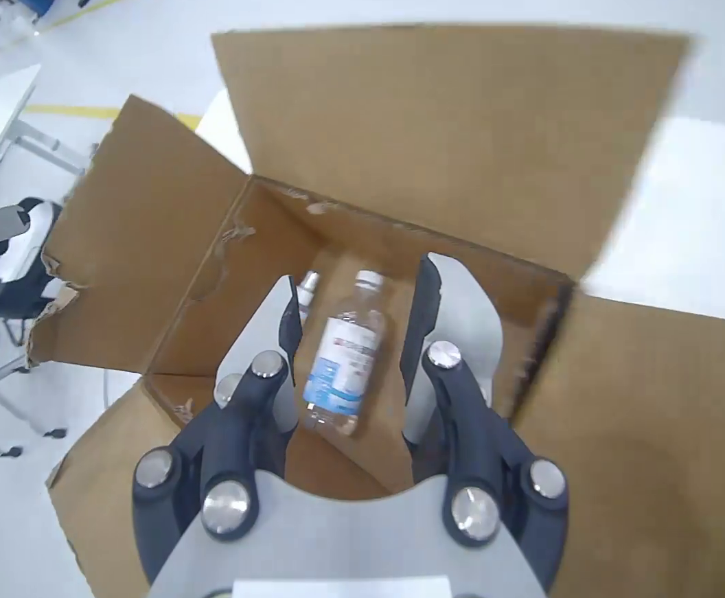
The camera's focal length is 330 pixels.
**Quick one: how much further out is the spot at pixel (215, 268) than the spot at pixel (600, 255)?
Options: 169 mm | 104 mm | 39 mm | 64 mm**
169 mm

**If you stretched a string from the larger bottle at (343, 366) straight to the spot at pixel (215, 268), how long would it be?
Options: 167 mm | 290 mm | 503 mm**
167 mm

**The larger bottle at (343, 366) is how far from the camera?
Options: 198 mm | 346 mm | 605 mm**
346 mm

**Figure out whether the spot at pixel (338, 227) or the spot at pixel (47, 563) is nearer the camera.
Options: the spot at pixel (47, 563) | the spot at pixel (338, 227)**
the spot at pixel (338, 227)

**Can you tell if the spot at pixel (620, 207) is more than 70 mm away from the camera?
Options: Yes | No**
Yes

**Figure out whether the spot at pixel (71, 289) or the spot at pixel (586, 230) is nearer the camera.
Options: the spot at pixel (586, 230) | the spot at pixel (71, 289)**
the spot at pixel (586, 230)

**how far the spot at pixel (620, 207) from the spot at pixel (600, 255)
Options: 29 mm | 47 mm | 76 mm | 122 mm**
29 mm

